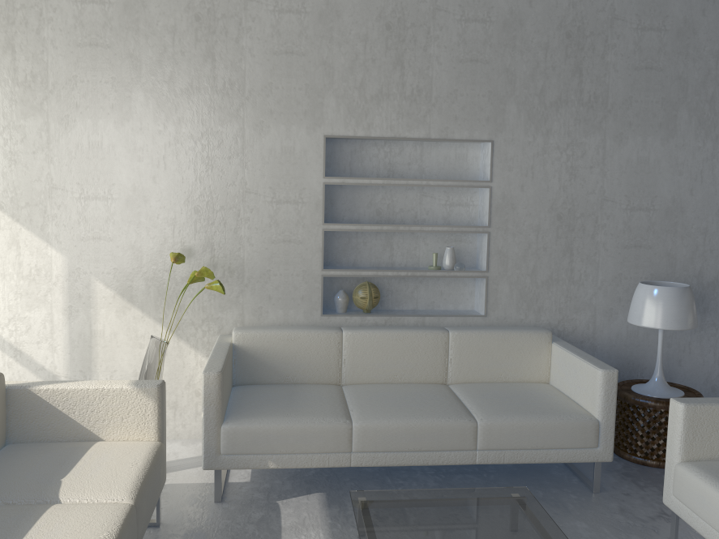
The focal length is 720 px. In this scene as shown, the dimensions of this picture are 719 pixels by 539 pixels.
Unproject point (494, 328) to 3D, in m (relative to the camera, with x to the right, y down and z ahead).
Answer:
(0.73, 0.32, 3.87)

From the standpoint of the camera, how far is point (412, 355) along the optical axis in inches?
149

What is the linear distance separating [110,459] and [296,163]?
184 centimetres

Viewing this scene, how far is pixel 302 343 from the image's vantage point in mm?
3727

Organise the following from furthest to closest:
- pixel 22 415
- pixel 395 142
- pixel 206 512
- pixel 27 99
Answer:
pixel 395 142 → pixel 27 99 → pixel 206 512 → pixel 22 415

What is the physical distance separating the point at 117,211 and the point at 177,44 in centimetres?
93

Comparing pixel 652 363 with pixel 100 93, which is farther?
pixel 652 363

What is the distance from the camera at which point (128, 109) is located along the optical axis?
3735 mm

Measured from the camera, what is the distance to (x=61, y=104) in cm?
370

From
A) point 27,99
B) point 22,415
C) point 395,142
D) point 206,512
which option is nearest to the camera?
point 22,415

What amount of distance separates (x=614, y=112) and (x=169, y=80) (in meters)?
2.44

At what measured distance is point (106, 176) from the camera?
12.3ft

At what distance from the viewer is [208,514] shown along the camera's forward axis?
307 cm

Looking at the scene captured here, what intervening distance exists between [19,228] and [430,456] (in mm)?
2394

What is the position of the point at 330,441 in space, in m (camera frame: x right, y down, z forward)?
(-0.13, 0.76, 3.18)

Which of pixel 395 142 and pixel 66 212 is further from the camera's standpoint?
pixel 395 142

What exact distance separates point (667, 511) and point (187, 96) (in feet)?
10.0

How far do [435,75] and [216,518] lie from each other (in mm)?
2474

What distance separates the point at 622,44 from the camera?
3.97 metres

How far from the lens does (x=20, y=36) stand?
3.64 m

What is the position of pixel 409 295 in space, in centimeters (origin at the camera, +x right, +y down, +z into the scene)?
(30, 15, 422)

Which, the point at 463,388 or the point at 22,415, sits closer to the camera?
the point at 22,415

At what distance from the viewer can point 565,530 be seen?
2994 millimetres
